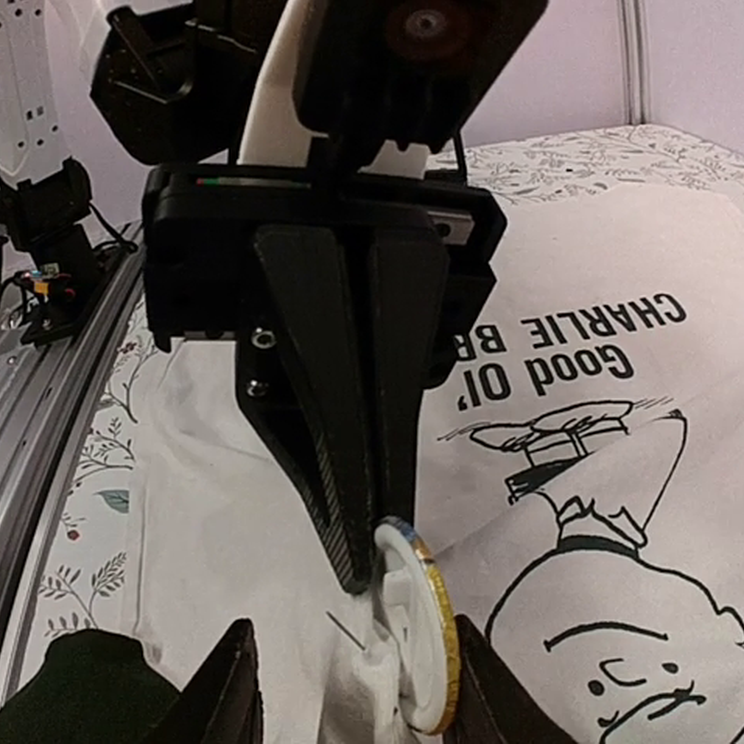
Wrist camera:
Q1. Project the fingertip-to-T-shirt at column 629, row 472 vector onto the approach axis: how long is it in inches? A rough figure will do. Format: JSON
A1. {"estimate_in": 4}

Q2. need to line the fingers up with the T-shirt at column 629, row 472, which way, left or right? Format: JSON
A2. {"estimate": "right"}

